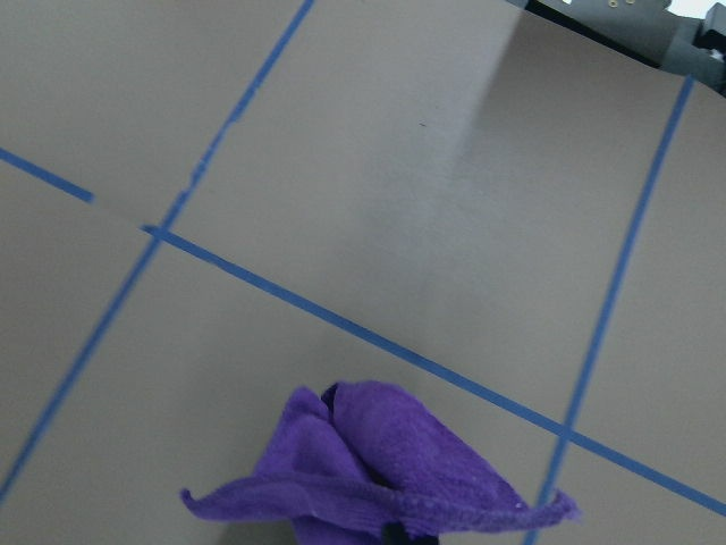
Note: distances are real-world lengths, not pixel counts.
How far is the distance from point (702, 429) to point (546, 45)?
413mm

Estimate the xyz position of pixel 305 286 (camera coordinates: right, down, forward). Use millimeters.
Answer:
(-54, 14, 478)

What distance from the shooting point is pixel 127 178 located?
0.494 meters

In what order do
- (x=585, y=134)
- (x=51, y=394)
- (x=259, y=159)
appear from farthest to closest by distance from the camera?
1. (x=585, y=134)
2. (x=259, y=159)
3. (x=51, y=394)

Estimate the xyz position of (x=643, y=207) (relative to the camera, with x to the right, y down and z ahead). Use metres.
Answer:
(0.280, -0.064, 0.525)

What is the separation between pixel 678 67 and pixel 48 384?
70.1cm

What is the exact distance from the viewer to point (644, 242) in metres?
0.514

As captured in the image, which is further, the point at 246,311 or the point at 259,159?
the point at 259,159

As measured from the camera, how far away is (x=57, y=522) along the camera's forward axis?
1.356 ft

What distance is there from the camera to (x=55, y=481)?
1.381 ft

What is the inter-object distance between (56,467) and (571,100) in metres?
0.591

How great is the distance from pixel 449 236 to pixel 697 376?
0.260m

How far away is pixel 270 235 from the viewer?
1.605ft

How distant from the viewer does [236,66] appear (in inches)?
21.01

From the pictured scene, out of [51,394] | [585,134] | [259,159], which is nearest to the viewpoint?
[51,394]

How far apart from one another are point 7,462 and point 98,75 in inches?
14.32

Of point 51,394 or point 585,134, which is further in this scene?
point 585,134

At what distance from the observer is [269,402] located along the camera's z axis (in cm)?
44.9

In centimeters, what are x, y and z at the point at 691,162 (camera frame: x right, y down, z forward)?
(33.9, -11.2, 54.2)

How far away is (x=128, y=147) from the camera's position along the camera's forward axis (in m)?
0.502

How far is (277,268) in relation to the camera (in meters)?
0.481

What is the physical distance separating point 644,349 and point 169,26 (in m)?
0.566

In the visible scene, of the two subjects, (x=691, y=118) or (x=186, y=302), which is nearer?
(x=186, y=302)
